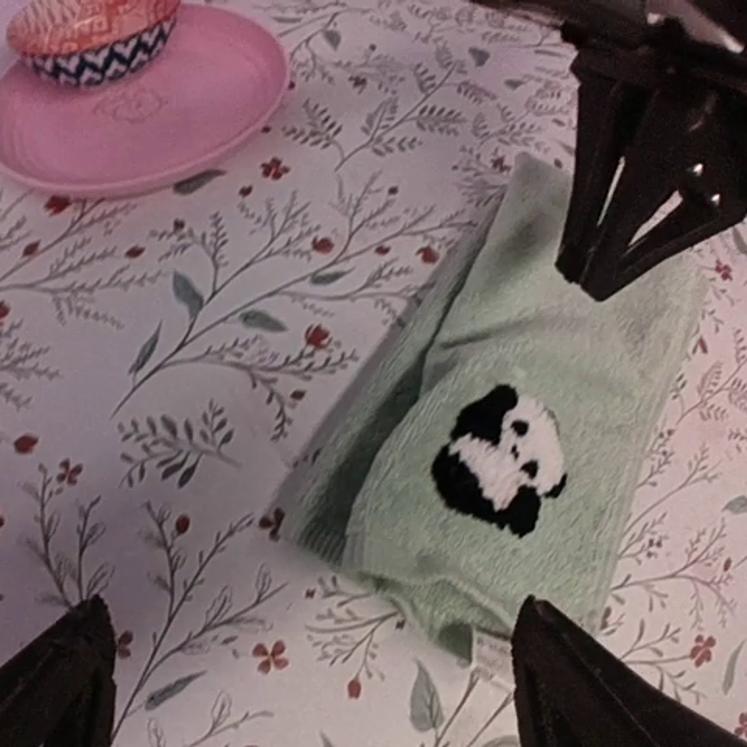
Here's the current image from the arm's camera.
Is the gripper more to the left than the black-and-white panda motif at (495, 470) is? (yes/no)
yes
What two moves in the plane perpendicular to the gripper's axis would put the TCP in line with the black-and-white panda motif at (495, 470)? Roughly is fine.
Shift 7 centimeters right and 4 centimeters down.
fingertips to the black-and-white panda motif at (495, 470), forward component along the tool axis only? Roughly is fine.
Estimated 10 centimeters.
